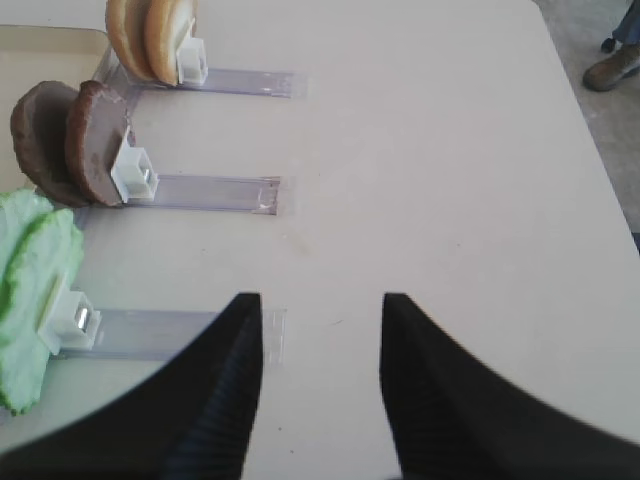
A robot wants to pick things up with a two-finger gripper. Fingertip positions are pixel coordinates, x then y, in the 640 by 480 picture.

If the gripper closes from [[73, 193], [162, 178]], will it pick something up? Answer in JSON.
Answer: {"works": false, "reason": "misses"}

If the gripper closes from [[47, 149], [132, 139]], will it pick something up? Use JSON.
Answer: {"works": true}

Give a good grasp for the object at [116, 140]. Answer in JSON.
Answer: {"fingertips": [[64, 115], [142, 120]]}

